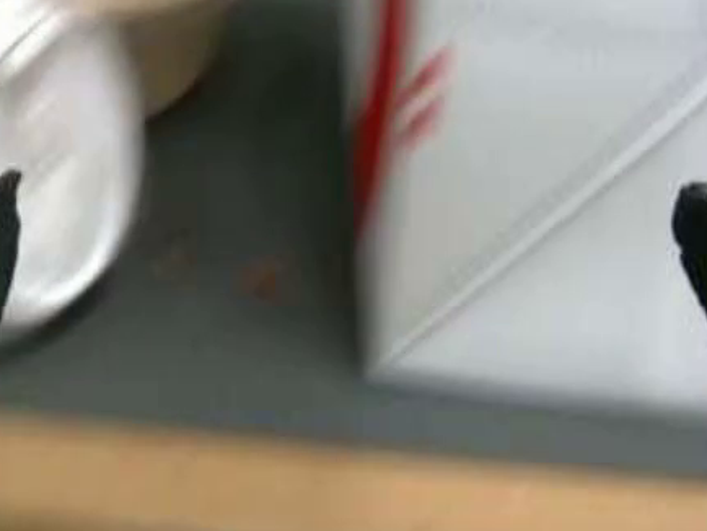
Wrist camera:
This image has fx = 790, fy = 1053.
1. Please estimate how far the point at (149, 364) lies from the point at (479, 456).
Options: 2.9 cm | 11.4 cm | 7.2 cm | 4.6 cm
11.4 cm
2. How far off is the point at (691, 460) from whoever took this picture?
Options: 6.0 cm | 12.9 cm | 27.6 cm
27.6 cm
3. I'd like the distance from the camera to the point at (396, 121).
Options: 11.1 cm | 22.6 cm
22.6 cm
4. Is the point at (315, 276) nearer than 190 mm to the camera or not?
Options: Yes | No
No
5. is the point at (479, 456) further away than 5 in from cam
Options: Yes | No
Yes
